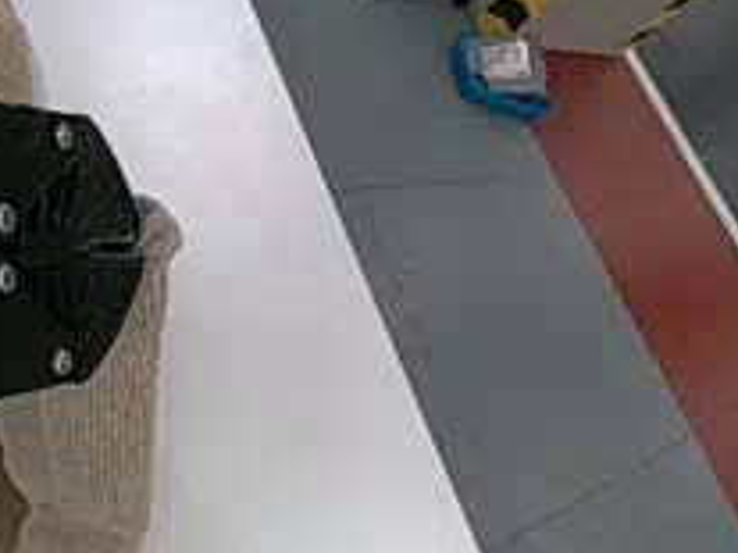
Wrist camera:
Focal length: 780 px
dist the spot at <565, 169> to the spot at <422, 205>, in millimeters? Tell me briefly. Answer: Going straight from the spot at <565, 169> to the spot at <422, 205> covers 655 millimeters.
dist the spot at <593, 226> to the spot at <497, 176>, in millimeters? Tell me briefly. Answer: Going straight from the spot at <593, 226> to the spot at <497, 176> covers 367 millimeters.
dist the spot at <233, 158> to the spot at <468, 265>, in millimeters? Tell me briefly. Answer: Going straight from the spot at <233, 158> to the spot at <468, 265> covers 1369 millimeters.
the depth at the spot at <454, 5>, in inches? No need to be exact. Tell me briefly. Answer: From where the picture was taken, the spot at <454, 5> is about 95 inches away.
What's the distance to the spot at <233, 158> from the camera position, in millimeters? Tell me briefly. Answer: The distance from the camera to the spot at <233, 158> is 551 millimeters.
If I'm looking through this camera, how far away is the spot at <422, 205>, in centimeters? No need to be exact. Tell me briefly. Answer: The estimated depth of the spot at <422, 205> from the camera is 189 centimeters.
